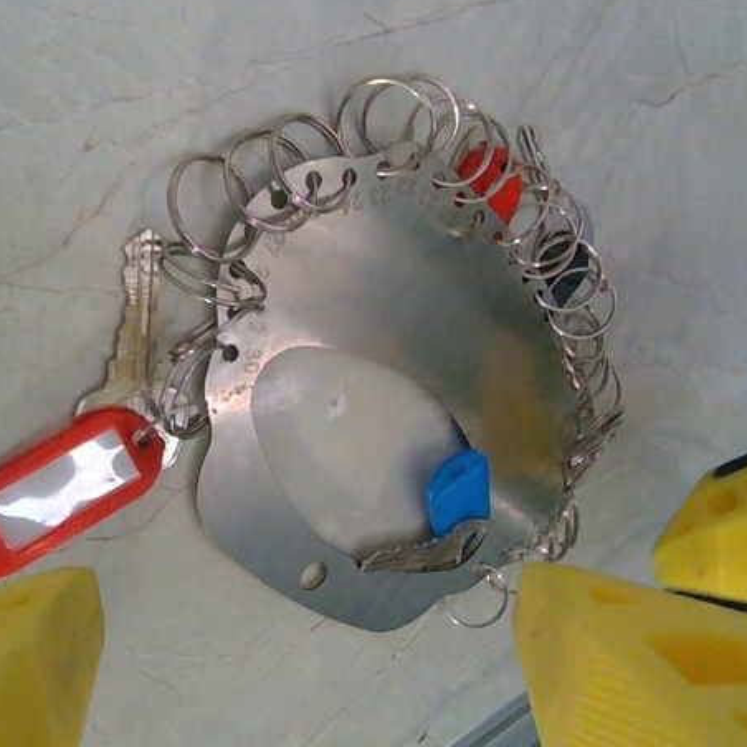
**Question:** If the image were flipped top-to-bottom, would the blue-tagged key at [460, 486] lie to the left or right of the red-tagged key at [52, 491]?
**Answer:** right

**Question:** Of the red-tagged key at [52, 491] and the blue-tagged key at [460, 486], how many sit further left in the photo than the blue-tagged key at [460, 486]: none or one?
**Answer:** one

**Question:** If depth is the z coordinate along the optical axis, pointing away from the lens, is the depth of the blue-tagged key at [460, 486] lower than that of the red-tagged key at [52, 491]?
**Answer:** no

